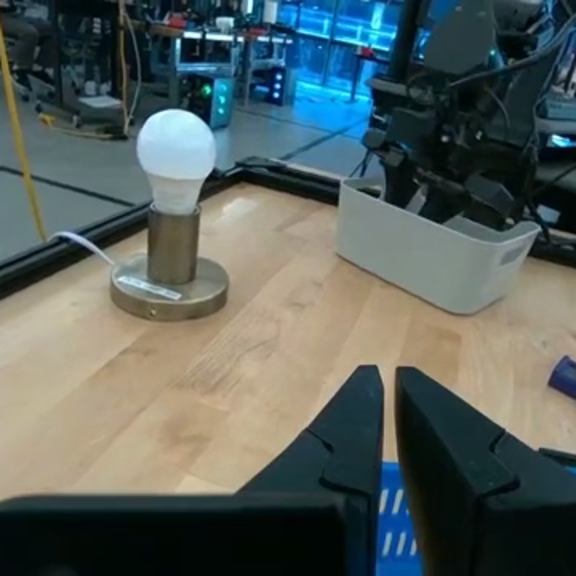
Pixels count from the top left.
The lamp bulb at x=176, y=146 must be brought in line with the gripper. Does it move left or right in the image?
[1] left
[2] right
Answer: 2
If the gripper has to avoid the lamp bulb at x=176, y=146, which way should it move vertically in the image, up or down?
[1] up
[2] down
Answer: 2
